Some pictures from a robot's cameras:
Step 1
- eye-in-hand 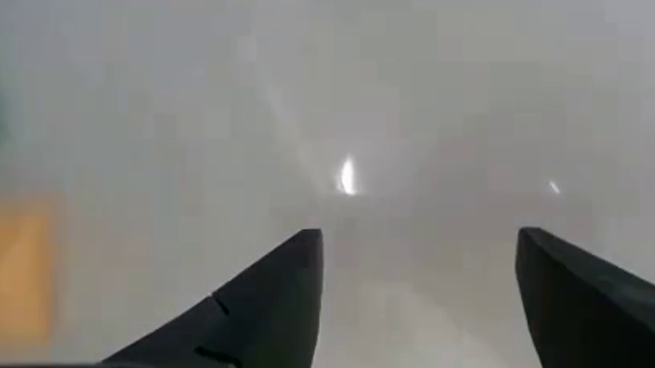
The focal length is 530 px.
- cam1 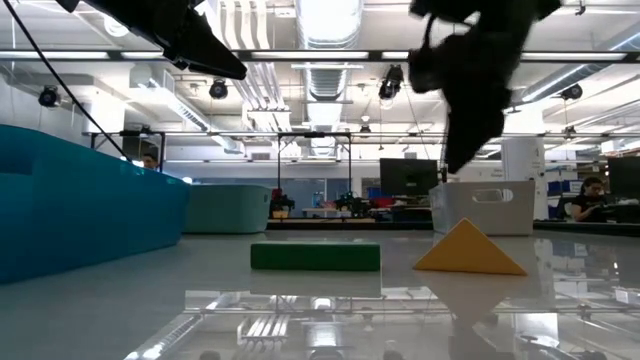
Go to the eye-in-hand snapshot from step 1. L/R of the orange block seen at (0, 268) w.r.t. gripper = left
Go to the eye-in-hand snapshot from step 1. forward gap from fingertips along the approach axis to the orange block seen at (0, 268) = 9.4 cm
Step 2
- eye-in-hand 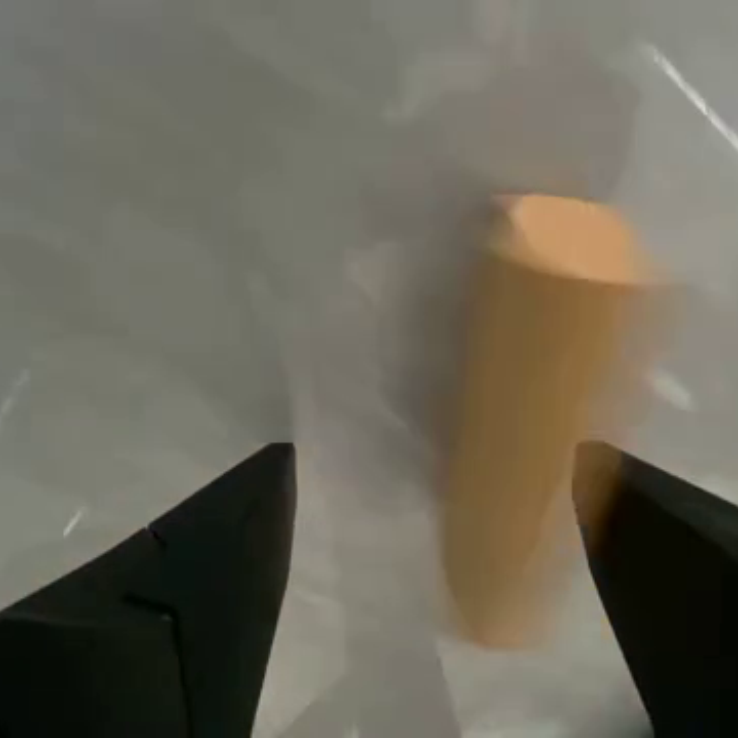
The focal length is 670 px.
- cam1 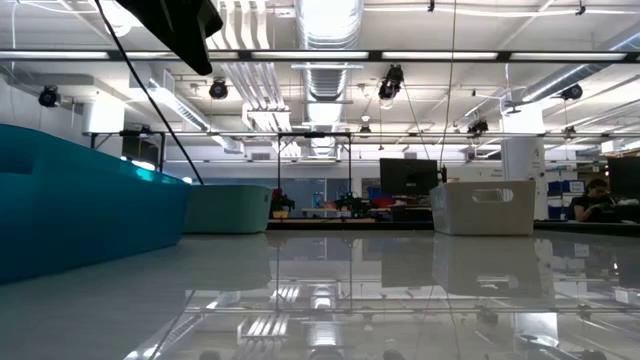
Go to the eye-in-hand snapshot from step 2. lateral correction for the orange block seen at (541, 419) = 1.5 cm right
